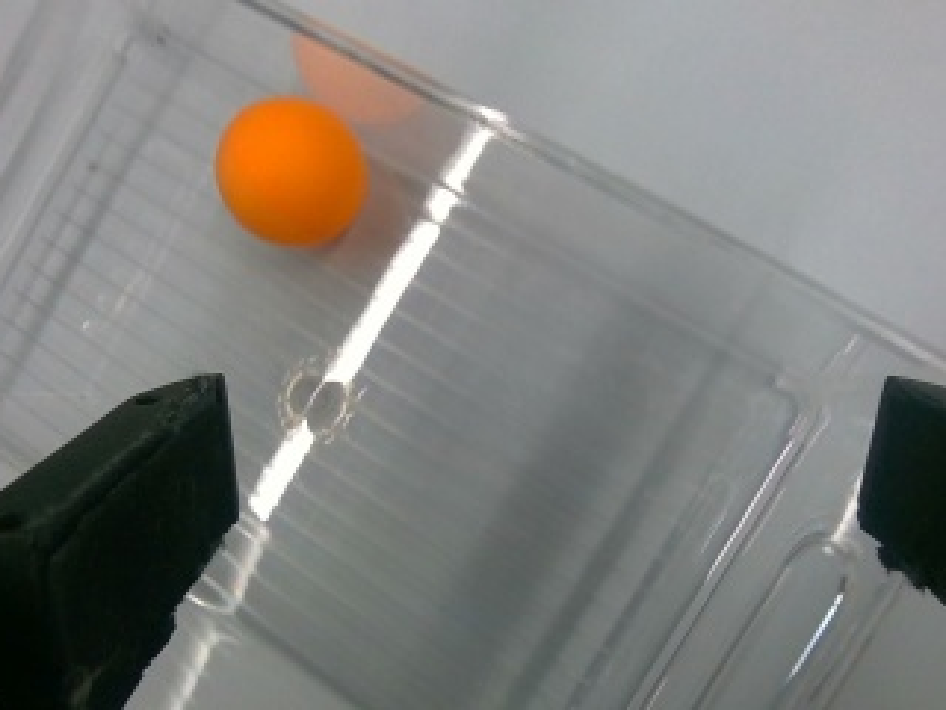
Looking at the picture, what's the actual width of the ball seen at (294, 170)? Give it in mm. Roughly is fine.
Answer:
41 millimeters
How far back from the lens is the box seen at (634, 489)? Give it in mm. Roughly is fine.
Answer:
187 millimeters
